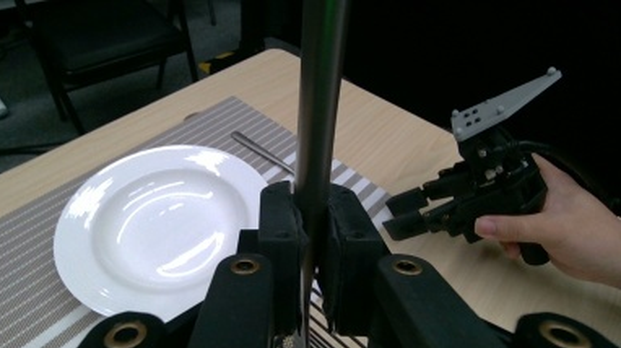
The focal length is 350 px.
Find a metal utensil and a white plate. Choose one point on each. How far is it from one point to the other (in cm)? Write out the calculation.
Metal utensil: at (236, 134), depth ≈ 48.6 cm
White plate: at (155, 215), depth ≈ 37.8 cm
Difference in the image plane ≈ 13.0 cm
Depth difference = 48.6 − 37.8 = 10.8 cm
Distance = √(difference in the image plane² + depth difference²) = √(13.0² + 10.8²) = 16.9 cm
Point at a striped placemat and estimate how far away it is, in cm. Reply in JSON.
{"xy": [12, 322], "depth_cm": 30.5}
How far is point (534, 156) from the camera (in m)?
0.315
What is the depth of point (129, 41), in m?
1.043
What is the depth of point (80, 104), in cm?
149.7
